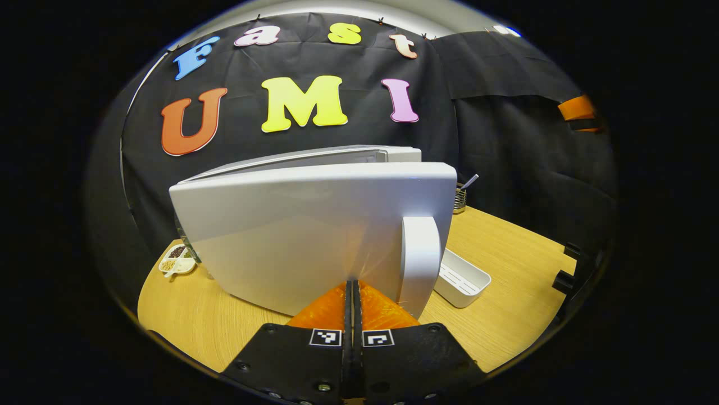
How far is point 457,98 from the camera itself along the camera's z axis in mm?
732

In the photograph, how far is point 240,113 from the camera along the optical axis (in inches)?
18.32

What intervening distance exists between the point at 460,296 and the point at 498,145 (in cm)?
98.3

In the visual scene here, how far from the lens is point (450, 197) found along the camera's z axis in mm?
109

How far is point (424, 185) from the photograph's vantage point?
0.107 m

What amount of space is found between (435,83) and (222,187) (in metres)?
1.120

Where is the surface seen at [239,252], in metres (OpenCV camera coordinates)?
(-0.120, 0.053, 0.147)

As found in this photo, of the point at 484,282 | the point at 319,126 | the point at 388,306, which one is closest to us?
the point at 388,306

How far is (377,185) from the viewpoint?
0.108 meters

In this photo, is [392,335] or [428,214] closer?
[392,335]

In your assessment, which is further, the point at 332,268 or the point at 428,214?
the point at 332,268

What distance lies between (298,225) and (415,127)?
872mm

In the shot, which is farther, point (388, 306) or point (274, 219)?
point (274, 219)

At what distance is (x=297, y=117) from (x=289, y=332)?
712mm

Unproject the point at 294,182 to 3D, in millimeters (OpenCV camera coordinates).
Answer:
(-41, -17, 110)

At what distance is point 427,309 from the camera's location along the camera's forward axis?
21.9 centimetres

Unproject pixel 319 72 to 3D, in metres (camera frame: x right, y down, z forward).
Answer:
(-0.159, -0.641, 0.543)

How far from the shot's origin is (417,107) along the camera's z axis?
2.461 ft

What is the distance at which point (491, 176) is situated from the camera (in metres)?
0.786

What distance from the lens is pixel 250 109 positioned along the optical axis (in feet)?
1.570

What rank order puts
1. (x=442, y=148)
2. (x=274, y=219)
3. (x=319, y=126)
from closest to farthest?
(x=274, y=219), (x=319, y=126), (x=442, y=148)

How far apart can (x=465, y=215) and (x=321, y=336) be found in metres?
0.583

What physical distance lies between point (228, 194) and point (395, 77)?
0.961m
